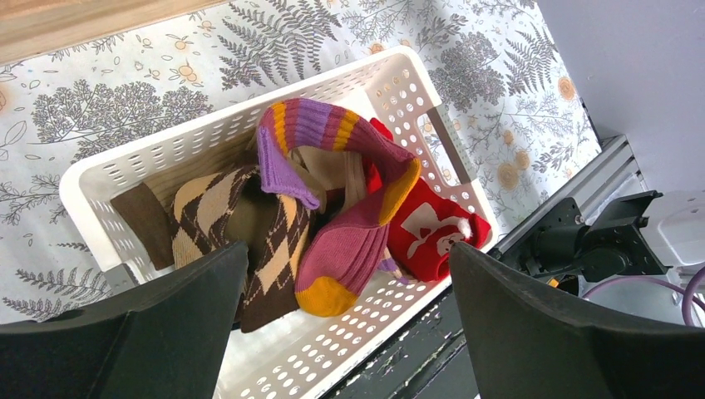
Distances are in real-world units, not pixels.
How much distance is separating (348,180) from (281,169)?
0.087 metres

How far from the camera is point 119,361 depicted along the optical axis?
68mm

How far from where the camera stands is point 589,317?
0.072 metres

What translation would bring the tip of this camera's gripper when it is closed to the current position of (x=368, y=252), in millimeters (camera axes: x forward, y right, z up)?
(163, 15, -24)

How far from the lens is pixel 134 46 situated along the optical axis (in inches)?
11.99

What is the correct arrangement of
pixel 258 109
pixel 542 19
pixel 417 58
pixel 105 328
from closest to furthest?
1. pixel 105 328
2. pixel 258 109
3. pixel 417 58
4. pixel 542 19

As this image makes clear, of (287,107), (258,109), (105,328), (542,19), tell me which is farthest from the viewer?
(542,19)

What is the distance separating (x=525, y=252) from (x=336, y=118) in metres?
0.349

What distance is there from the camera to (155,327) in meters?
0.080

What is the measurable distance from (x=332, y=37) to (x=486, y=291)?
1.180ft

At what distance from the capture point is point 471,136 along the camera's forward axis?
0.468m

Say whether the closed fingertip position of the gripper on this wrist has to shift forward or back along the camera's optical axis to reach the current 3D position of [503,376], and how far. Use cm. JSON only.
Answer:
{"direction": "back", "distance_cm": 5.2}

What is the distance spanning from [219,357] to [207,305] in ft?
0.074

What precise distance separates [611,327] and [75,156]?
0.345 metres

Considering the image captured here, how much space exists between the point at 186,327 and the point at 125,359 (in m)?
0.025

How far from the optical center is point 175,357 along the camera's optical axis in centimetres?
8.9

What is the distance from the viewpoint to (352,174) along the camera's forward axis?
1.001 ft

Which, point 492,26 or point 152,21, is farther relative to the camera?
point 492,26

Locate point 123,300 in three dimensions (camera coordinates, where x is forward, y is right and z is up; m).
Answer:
(0.085, -0.055, -0.023)

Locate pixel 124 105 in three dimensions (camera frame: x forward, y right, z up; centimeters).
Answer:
(29.6, -19.2, 8.1)

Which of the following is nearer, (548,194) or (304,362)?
(304,362)

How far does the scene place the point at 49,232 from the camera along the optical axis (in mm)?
264

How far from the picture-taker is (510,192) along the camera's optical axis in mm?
487

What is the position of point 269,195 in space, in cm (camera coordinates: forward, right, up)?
(26.0, -6.1, 0.5)

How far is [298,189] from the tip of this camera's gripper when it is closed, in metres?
0.102

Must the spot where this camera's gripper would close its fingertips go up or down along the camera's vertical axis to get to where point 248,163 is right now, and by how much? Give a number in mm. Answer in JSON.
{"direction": "up", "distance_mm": 48}
